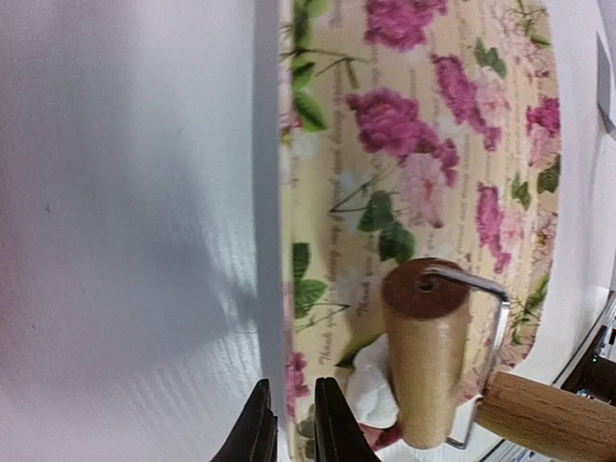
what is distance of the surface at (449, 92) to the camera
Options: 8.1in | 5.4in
5.4in
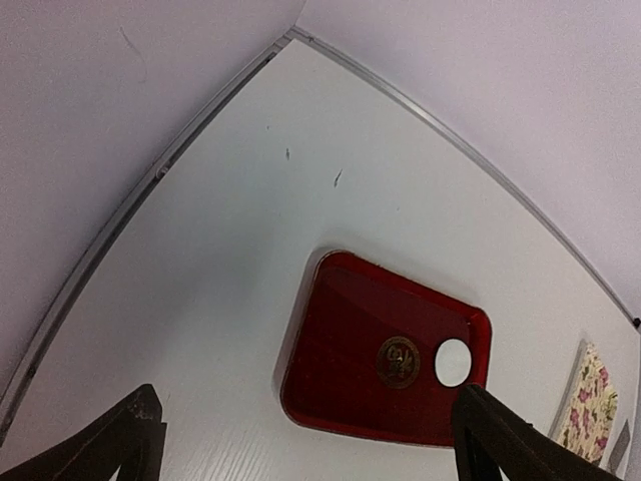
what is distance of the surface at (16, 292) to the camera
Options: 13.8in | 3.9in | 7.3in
7.3in
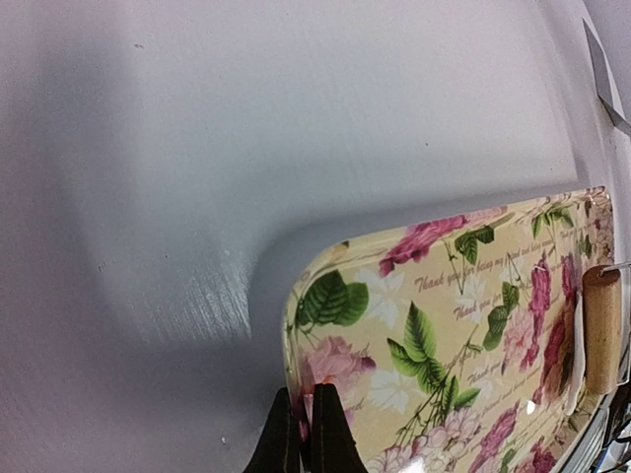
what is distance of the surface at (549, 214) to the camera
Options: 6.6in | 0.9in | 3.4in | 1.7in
6.6in
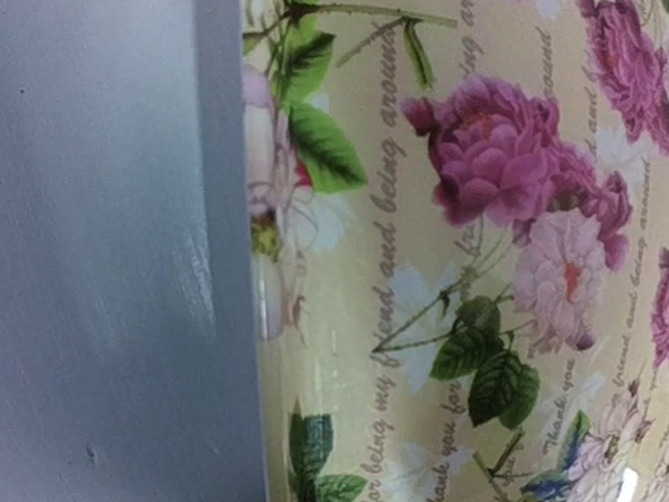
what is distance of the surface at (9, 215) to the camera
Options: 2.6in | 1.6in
2.6in
